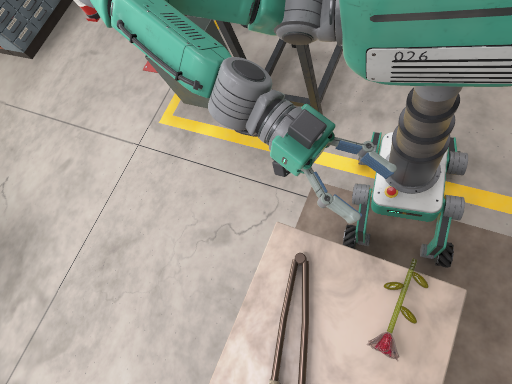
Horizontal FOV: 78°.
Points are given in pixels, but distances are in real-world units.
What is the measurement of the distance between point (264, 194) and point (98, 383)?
135.4 cm

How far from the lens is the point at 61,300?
1.950 metres

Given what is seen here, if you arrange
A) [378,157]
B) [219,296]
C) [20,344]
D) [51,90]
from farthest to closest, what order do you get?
[51,90]
[20,344]
[219,296]
[378,157]

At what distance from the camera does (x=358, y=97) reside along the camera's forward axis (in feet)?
5.954

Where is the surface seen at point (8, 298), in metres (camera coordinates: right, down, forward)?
(-1.646, 0.708, 2.087)

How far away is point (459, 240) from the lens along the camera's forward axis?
140.1 centimetres

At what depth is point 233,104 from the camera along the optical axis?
0.405 m

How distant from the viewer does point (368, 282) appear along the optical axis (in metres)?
0.725

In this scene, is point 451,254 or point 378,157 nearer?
point 378,157

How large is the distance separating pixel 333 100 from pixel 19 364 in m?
2.448

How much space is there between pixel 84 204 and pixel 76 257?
0.368 m

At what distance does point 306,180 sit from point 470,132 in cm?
83.6

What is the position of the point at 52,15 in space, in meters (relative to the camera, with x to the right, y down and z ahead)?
(-2.015, -1.748, 3.108)

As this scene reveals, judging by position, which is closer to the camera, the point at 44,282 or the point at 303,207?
the point at 303,207

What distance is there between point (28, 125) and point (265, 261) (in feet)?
9.316

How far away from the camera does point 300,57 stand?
1.363 metres

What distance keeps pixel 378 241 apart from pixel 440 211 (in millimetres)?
431

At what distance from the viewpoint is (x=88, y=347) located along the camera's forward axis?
1.778 meters

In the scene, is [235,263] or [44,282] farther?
[44,282]

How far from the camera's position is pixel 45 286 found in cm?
202.7

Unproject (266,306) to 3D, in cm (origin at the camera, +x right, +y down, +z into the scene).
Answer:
(2.6, 28.3, 77.6)

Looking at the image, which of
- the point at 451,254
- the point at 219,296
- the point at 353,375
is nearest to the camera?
the point at 353,375

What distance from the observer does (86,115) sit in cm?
251.1
